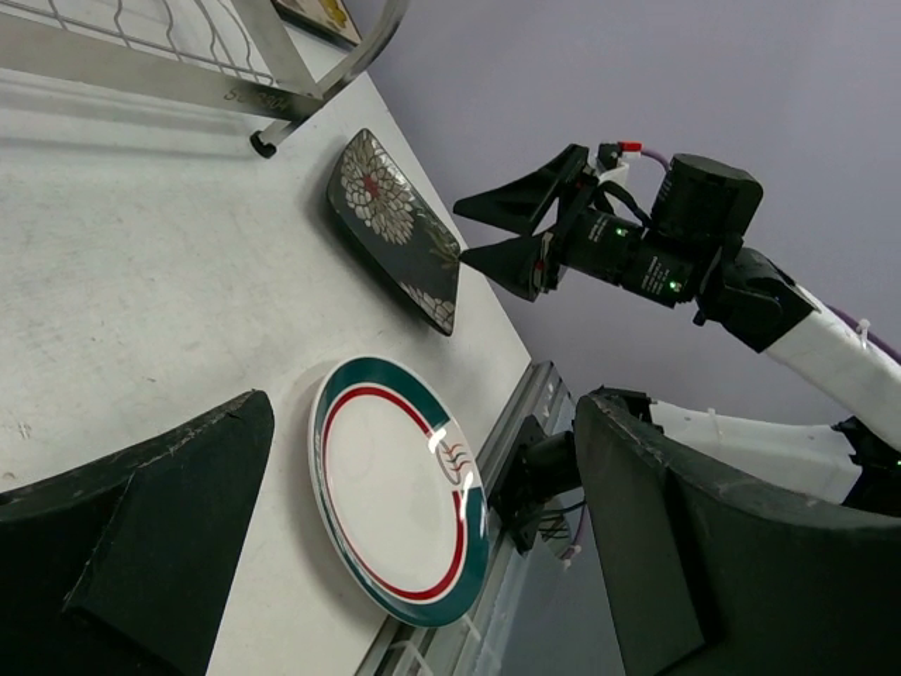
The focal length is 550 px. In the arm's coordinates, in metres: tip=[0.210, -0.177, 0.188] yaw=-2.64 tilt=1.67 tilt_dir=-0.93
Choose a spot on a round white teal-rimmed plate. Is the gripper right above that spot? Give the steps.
Round white teal-rimmed plate: pixel (399, 492)
Going straight down, the gripper lands at: (71, 583)
Gap right in the picture ≈ 0.181 m
Gap up in the picture ≈ 0.139 m
Picture right, in the arm's axes = (cos(yaw), sin(yaw)) = (cos(-2.64), sin(-2.64)) = (-0.877, -0.481)
Picture up, in the arm's axes = (-sin(yaw), cos(yaw)) = (0.481, -0.877)
Move = gap right × picture right + gap up × picture up = 0.181 × (-0.877, -0.481) + 0.139 × (0.481, -0.877) = (-0.092, -0.209) m
Goal = tip + move = (0.210, -0.177) + (-0.092, -0.209) = (0.118, -0.386) m
Distance to move = √((-0.092)² + (-0.209)²) = 0.228 m
Lined up (within 0.02 m)? 0.228 ≥ 0.02, so no
